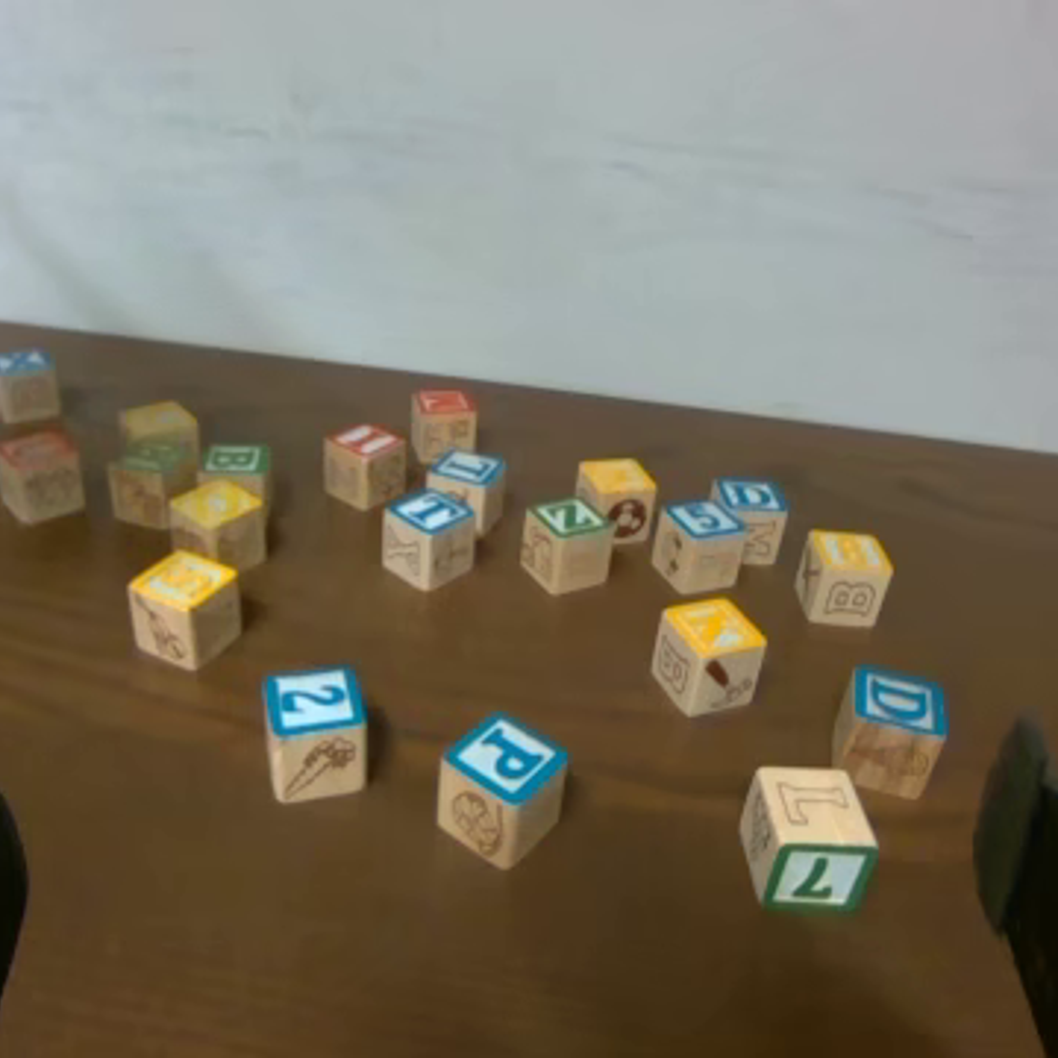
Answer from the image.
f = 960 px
- the blue-faced cube seen at x=891, y=718 z distance from camera: 32.6 cm
- the block seen at x=506, y=765 width (real): 4.0 cm
